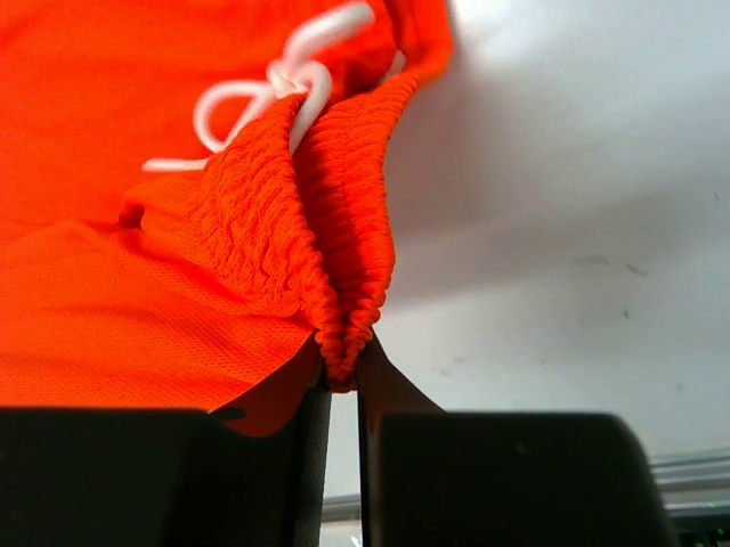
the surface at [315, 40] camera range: 20.8 centimetres
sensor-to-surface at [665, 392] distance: 25.2 centimetres
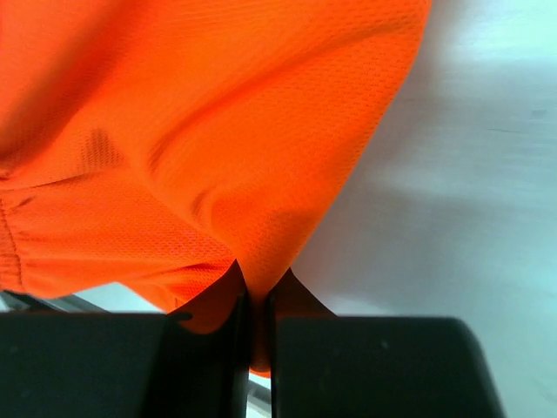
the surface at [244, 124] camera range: 13.4 centimetres
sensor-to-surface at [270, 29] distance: 11.9 centimetres
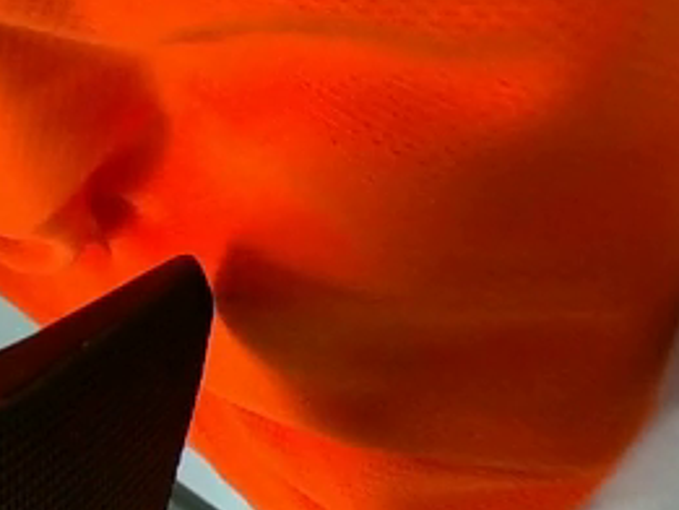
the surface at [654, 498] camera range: 17.9 centimetres
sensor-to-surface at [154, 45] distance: 13.9 centimetres
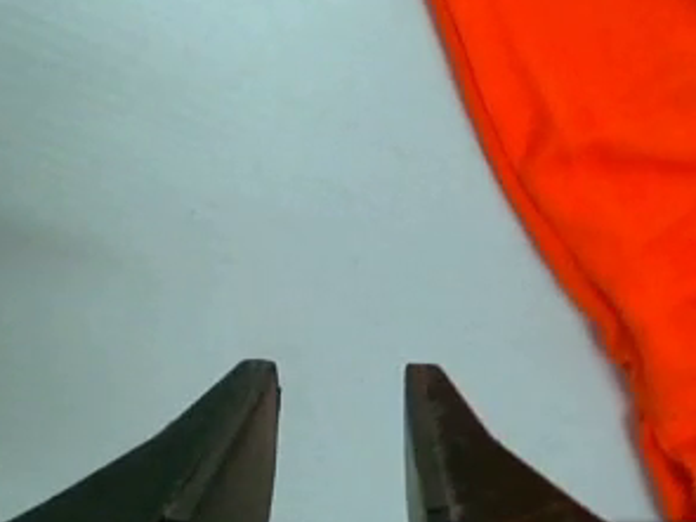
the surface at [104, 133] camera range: 27.1 centimetres
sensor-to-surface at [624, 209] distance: 34.7 centimetres
